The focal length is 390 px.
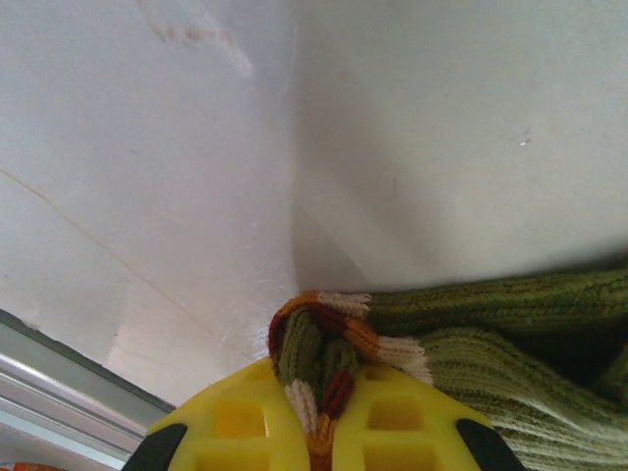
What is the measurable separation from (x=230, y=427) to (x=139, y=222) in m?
0.044

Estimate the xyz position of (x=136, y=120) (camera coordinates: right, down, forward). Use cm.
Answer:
(-2.9, -1.8, 6.2)

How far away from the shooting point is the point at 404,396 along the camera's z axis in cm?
7.1

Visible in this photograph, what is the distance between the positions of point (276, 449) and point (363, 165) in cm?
4.6

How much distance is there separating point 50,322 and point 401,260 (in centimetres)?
10.4

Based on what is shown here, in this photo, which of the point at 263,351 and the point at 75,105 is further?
the point at 263,351

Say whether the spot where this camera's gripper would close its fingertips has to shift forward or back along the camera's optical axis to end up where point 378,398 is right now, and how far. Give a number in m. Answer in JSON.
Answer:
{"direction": "back", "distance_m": 0.023}

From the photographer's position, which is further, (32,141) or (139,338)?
(139,338)

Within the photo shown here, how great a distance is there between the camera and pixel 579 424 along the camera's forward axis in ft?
0.252

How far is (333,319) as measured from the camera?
83 mm

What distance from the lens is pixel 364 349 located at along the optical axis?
0.273 feet

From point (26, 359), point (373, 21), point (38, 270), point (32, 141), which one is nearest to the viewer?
point (373, 21)

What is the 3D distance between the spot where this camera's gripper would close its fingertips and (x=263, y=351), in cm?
2.0

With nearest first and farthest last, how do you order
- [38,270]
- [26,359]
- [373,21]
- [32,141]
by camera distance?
[373,21], [32,141], [38,270], [26,359]

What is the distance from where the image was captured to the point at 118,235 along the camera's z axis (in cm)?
8.1

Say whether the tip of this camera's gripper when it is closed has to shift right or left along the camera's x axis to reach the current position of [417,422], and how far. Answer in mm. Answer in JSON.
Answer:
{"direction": "right", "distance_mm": 17}

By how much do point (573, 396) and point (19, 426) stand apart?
0.745ft

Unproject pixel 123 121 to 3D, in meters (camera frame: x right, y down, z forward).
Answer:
(-0.031, -0.018, 0.062)

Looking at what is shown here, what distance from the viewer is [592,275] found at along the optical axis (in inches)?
2.66

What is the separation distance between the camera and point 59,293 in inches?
3.97

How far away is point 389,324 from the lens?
0.082 m

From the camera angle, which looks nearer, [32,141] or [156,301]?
[32,141]

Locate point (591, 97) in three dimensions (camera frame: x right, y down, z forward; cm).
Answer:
(3.6, -1.8, 4.9)

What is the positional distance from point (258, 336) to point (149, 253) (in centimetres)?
3.5

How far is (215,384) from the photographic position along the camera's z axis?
0.255ft

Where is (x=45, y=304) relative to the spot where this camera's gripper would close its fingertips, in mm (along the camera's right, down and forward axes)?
(-76, -16, 12)
